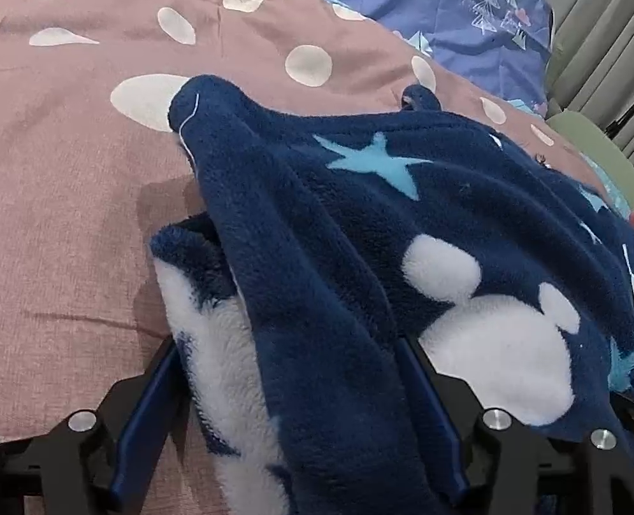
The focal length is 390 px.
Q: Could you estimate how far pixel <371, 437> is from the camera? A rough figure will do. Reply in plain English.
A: The estimated depth of pixel <371, 437> from the camera is 9 cm.
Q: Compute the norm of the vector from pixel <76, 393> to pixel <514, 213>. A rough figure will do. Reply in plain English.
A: A string stretched from pixel <76, 393> to pixel <514, 213> would measure 19 cm.
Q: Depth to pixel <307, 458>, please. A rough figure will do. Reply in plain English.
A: By my estimate, pixel <307, 458> is 8 cm from the camera.
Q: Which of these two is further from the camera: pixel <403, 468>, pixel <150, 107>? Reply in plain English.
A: As for pixel <403, 468> and pixel <150, 107>, the farther away is pixel <150, 107>.
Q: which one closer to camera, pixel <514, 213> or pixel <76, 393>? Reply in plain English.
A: Of pixel <514, 213> and pixel <76, 393>, the shallower in depth is pixel <76, 393>.
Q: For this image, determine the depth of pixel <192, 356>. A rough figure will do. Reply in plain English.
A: The distance from the camera to pixel <192, 356> is 10 cm.
